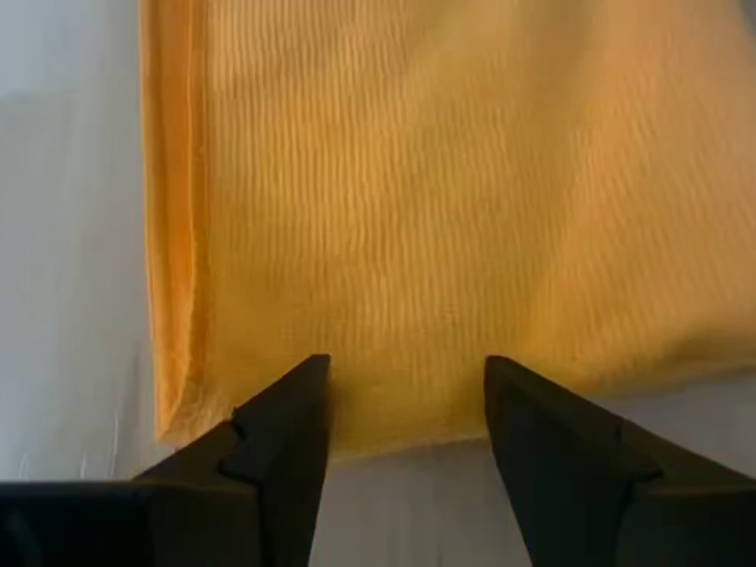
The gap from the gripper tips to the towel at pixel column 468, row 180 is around 5.1 cm.
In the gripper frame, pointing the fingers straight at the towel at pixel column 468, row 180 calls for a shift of 1.6 cm to the right and 3.8 cm up.
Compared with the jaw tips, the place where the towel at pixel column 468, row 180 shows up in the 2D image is higher.
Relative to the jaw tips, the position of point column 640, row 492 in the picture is lower.
